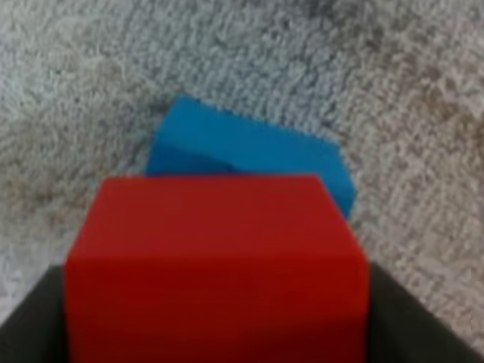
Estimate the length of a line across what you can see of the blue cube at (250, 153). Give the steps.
Real span: about 4.2 cm
Edge pixels: (155, 133), (350, 174)
Span in the image = sqrt((350 - 155)^2 + (174 - 133)^2) = 199 px
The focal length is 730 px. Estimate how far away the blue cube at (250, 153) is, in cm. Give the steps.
Depth = focal length * real span / span in the image = 730 * 4.2 / 199 = 15.4 cm
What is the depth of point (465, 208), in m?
0.179
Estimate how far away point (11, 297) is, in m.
0.205
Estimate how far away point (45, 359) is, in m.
0.094
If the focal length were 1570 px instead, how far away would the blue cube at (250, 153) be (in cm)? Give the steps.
Depth = focal length * real span / span in the image = 1570 * 4.2 / 199 = 33.1 cm
